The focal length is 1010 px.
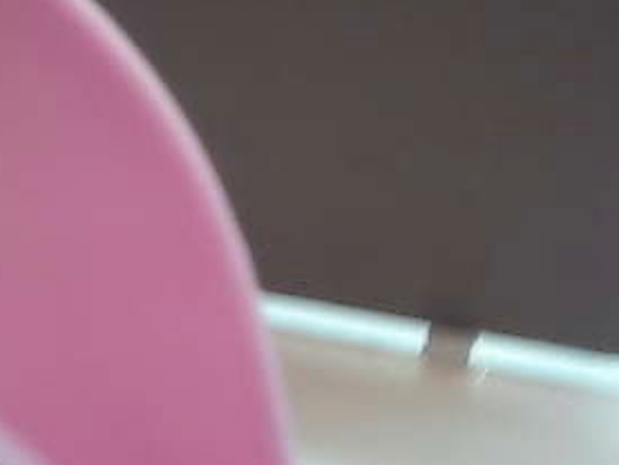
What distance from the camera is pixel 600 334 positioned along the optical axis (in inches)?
18.47

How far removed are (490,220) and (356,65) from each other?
0.091 m

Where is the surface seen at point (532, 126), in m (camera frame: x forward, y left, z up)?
(0.436, -0.093, 0.044)

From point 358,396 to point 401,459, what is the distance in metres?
0.050

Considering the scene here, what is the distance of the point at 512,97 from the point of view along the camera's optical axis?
1.422 feet

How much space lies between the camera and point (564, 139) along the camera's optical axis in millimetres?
435

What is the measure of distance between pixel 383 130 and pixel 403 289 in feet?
0.262

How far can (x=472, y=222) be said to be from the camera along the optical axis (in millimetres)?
462

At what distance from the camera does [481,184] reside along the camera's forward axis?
453 mm

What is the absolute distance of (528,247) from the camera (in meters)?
0.459

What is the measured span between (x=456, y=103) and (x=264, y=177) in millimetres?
97

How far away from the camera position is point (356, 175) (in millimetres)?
467

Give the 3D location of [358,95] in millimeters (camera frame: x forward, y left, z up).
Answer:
(451, -21, 60)

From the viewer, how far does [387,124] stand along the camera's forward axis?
1.484 ft

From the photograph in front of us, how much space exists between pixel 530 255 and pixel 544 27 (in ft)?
0.333

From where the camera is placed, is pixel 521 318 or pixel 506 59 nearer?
pixel 506 59

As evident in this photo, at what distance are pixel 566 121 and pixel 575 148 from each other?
0.48 inches

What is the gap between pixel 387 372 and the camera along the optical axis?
0.497 meters

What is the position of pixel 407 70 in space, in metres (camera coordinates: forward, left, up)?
(0.440, -0.041, 0.069)
